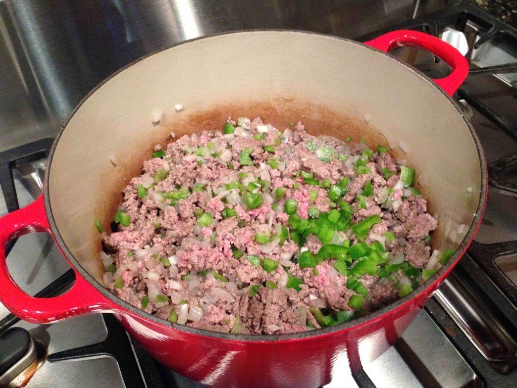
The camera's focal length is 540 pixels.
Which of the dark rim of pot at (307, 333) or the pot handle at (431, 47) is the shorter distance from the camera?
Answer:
Should be the dark rim of pot.
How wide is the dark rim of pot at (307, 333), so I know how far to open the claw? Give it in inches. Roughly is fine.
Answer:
The dark rim of pot at (307, 333): about 9 inches.
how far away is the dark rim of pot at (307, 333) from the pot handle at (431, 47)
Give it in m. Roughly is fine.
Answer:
Looks like 0.25 metres.
